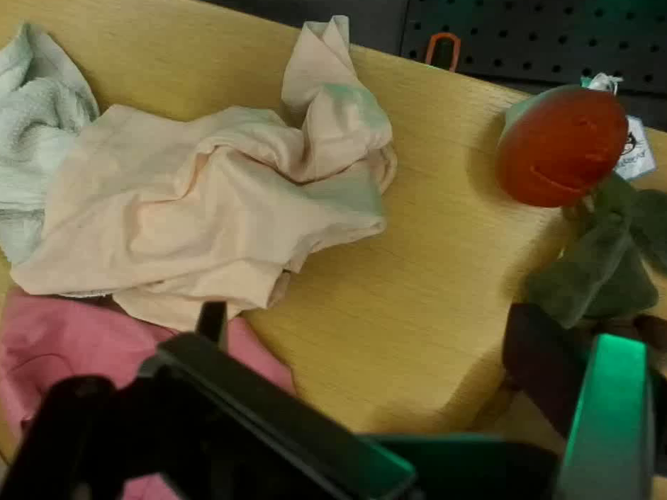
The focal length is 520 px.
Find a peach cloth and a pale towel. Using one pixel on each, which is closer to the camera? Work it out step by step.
Peach cloth: at (217, 202), depth ≈ 36.6 cm
Pale towel: at (6, 146), depth ≈ 41.5 cm
Comparison: 36.6 < 41.5
Closer to the camera: peach cloth
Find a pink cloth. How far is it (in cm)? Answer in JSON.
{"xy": [91, 338], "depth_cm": 44.9}
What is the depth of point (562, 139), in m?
0.32
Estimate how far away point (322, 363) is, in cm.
43.2
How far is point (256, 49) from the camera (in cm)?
41.2
